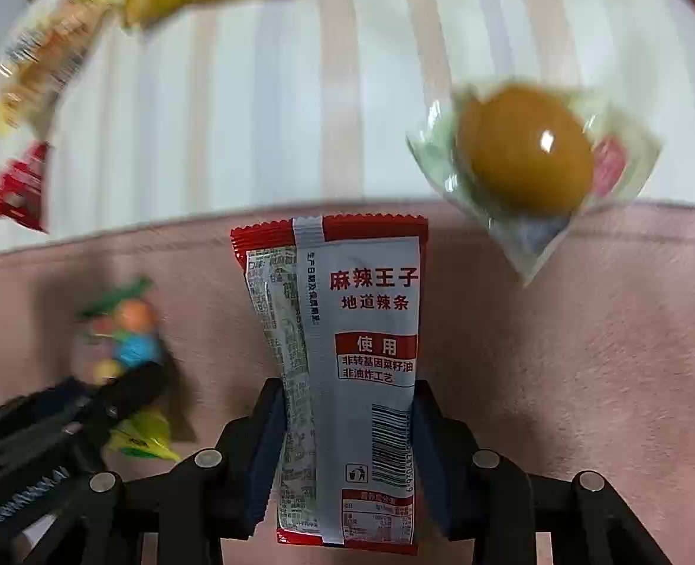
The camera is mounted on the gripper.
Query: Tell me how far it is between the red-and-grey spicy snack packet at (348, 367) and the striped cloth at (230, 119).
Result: 0.126 m
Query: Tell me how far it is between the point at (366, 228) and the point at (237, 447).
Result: 0.065 m
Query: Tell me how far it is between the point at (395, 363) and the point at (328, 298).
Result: 0.027 m
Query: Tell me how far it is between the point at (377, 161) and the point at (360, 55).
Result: 0.049 m
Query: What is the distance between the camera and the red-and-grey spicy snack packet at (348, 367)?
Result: 0.105 m
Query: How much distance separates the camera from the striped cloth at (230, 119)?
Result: 0.154 m
